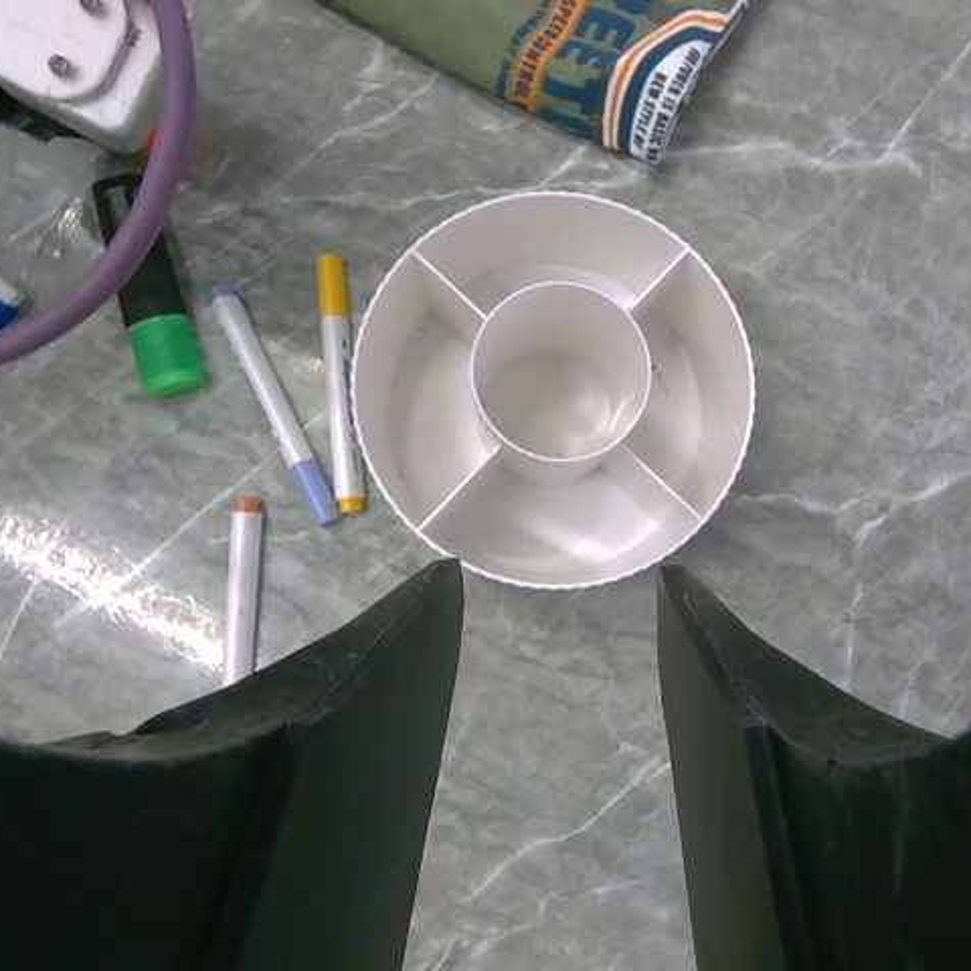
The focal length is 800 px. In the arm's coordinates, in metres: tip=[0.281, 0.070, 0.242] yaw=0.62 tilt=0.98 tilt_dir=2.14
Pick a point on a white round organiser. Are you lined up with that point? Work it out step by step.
White round organiser: pixel (553, 359)
Spot straight below the gripper: (540, 572)
Gap right in the picture ≈ 0.006 m
Gap up in the picture ≈ 0.096 m
Picture right, in the arm's axes = (cos(yaw), sin(yaw)) = (cos(0.62), sin(0.62)) = (0.814, 0.581)
Picture up, in the arm's axes = (-sin(yaw), cos(yaw)) = (-0.581, 0.814)
Move = gap right × picture right + gap up × picture up = 0.006 × (0.814, 0.581) + 0.096 × (-0.581, 0.814) = (-0.051, 0.082) m
Target = tip + move = (0.281, 0.070) + (-0.051, 0.082) = (0.230, 0.152) m
Distance to move = √((-0.051)² + 0.082²) = 0.097 m
Lined up (within 0.02 m)? 0.097 ≥ 0.02, so no
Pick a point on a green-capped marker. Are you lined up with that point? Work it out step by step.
Green-capped marker: pixel (160, 332)
Spot straight below the gripper: (540, 572)
Gap right in the picture ≈ -0.173 m
Gap up in the picture ≈ 0.107 m
Picture right, in the arm's axes = (cos(yaw), sin(yaw)) = (cos(0.62), sin(0.62)) = (0.814, 0.581)
Picture up, in the arm's axes = (-sin(yaw), cos(yaw)) = (-0.581, 0.814)
Move = gap right × picture right + gap up × picture up = -0.173 × (0.814, 0.581) + 0.107 × (-0.581, 0.814) = (-0.203, -0.013) m
Target = tip + move = (0.281, 0.070) + (-0.203, -0.013) = (0.078, 0.057) m
Distance to move = √((-0.203)² + (-0.013)²) = 0.203 m
Lined up (within 0.02 m)? 0.203 ≥ 0.02, so no
